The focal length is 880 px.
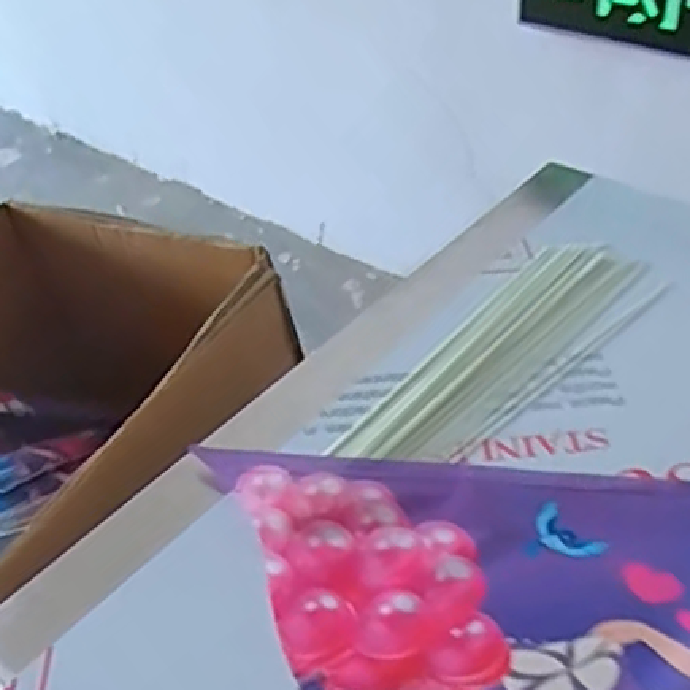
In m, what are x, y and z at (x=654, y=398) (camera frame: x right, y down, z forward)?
(0.260, 0.045, 0.739)

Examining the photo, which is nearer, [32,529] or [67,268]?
[32,529]

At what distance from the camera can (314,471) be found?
2.292ft

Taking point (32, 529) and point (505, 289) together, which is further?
point (505, 289)

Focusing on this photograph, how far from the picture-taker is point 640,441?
0.705m

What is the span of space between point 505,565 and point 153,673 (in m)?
0.254

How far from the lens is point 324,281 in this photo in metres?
1.664

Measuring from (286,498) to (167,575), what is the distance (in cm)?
10.4

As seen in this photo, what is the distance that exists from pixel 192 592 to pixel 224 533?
0.050m

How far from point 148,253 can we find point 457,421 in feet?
1.887

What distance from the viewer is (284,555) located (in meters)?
0.649

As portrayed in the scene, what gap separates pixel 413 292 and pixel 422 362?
0.109m

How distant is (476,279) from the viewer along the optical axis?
87.8 centimetres

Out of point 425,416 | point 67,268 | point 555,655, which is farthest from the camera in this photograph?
point 67,268

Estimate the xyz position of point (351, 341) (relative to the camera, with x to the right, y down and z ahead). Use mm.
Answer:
(6, -3, 815)

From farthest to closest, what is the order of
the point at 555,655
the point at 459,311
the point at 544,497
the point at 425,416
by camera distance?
the point at 459,311 → the point at 425,416 → the point at 544,497 → the point at 555,655

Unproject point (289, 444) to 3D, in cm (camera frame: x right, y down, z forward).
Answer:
(-4.6, 8.3, 73.6)

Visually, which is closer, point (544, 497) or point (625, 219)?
point (544, 497)

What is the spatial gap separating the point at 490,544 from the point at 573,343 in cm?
23.5

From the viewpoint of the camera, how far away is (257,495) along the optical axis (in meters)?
0.683

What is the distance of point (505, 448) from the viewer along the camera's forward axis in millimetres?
706

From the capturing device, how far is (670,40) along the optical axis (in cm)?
107.7

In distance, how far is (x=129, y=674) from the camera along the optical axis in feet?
1.959
